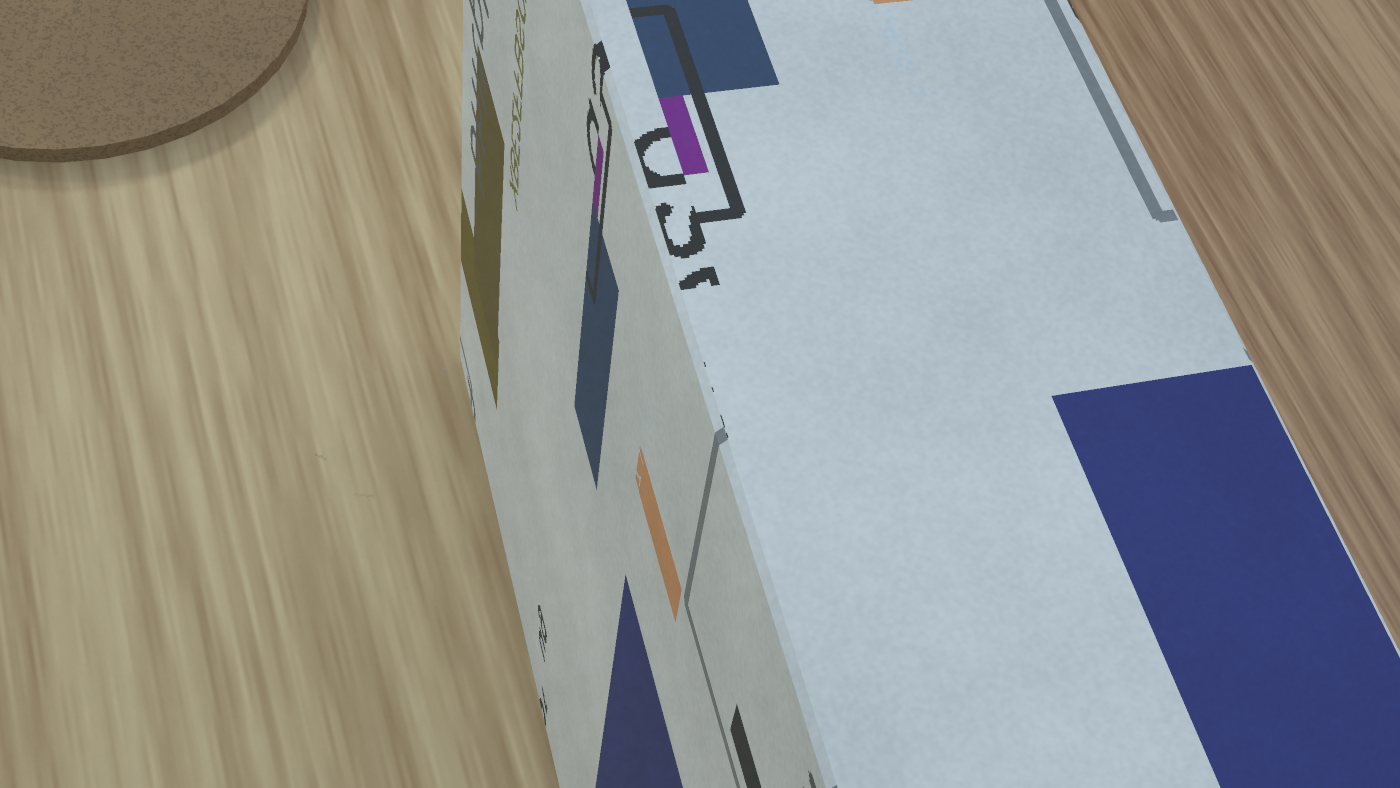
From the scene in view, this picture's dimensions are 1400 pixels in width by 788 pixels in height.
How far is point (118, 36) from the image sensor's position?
43.1 centimetres

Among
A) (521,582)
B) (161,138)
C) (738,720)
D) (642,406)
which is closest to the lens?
(738,720)

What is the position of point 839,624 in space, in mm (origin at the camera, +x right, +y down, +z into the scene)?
(13, 21, 182)

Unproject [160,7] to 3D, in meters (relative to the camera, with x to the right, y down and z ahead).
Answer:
(-0.118, -0.085, 0.437)

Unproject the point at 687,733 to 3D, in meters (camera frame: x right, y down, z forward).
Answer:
(-0.001, 0.039, 0.228)

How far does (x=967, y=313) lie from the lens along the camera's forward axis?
0.672ft

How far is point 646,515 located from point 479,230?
0.118 m

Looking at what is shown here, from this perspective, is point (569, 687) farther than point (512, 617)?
No

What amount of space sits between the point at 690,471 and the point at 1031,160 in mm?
52

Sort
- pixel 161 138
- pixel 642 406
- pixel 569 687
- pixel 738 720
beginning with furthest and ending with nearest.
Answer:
pixel 161 138, pixel 569 687, pixel 642 406, pixel 738 720

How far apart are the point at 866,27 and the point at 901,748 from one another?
0.297 ft

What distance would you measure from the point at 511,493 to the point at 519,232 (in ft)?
0.219

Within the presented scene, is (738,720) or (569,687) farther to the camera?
(569,687)

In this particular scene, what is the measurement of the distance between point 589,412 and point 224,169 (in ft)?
0.608

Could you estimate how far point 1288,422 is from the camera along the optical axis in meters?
1.317

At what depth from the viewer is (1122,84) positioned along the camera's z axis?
4.888 feet

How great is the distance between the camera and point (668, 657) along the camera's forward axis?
233mm

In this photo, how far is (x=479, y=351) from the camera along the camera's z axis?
36.3 cm

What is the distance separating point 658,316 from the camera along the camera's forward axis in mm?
211

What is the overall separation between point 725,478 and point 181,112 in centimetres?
26.2

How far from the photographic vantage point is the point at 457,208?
41.8cm

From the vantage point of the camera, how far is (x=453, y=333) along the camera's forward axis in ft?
1.307

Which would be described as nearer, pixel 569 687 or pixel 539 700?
pixel 569 687
